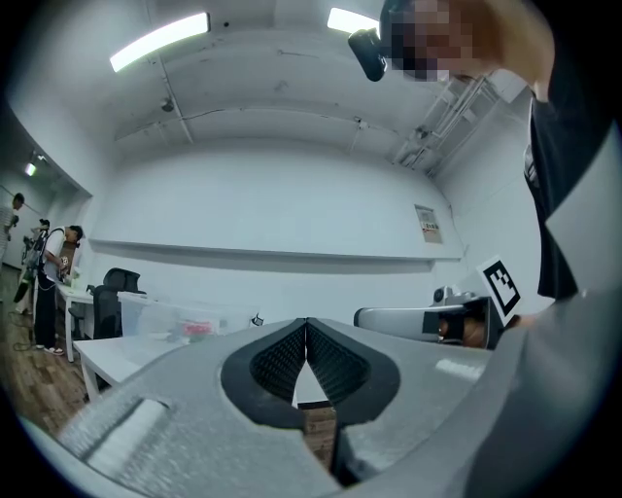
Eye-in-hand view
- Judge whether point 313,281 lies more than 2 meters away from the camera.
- No
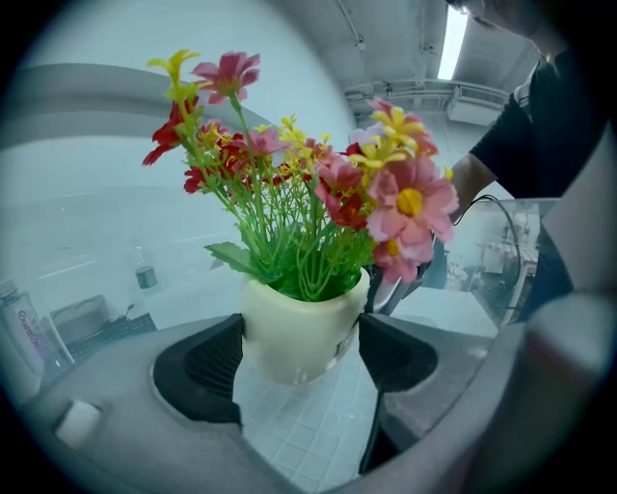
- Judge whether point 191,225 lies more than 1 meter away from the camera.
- No
